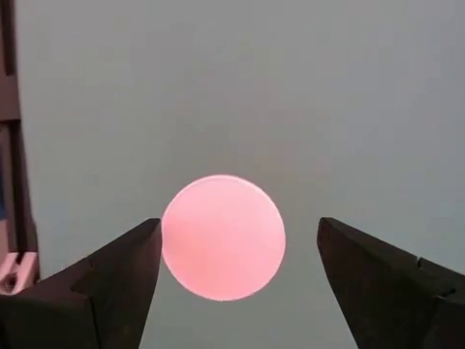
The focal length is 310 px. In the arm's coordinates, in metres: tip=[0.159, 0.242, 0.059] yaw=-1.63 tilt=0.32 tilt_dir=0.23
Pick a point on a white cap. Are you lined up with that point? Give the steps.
White cap: pixel (224, 237)
Where the gripper would land: (239, 229)
Error right in the image ≈ -0.005 m
Error up in the image ≈ -0.002 m
Image right, in the arm's axes = (cos(yaw), sin(yaw)) = (cos(-1.63), sin(-1.63)) = (-0.059, -0.998)
Image up, in the arm's axes = (-sin(yaw), cos(yaw)) = (0.998, -0.059)
Move = error right × image right + error up × image up = -0.005 × (-0.059, -0.998) + (-0.002) × (0.998, -0.059) = (-0.002, 0.005) m
New position = tip + move = (0.159, 0.242) + (-0.002, 0.005) = (0.157, 0.247) m
Distance to move = √((-0.002)² + 0.005²) = 0.005 m
Lined up (within 0.02 m)? 0.005 < 0.02, so yes
